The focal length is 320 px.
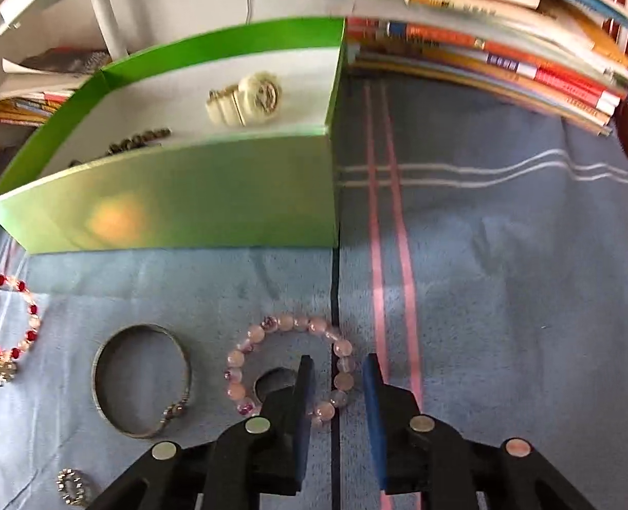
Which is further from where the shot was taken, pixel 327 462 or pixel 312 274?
pixel 312 274

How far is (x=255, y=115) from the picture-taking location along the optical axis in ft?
0.731

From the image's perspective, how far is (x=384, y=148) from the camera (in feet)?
0.683

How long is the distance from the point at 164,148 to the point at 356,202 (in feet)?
0.362

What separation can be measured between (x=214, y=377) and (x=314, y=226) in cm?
8.5

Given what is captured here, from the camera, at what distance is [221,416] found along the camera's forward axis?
12.3cm

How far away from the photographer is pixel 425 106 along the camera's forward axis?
229 millimetres

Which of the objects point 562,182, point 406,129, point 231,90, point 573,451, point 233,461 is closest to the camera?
point 233,461

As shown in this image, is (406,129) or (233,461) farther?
(406,129)

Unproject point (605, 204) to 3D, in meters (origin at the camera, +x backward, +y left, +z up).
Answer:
(-0.163, -0.220, 0.047)

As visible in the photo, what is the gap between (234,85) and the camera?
9.80 inches

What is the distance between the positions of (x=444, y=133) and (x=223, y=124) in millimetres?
169

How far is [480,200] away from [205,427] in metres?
0.190

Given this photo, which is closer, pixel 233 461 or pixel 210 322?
pixel 233 461

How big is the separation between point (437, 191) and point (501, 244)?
5.2 cm

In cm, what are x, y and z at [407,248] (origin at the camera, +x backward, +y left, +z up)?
(-15.6, -4.7, 0.4)

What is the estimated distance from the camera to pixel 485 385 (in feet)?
0.379

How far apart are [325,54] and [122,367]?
28.9cm

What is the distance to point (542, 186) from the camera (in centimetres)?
16.3

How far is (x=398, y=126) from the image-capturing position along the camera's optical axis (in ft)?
0.721

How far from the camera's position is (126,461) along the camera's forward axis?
0.362 feet

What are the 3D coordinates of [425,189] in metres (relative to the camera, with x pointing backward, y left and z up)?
(-0.182, -0.067, 0.041)

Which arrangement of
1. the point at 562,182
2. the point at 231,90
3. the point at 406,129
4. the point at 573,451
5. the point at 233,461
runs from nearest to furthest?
1. the point at 233,461
2. the point at 573,451
3. the point at 562,182
4. the point at 406,129
5. the point at 231,90
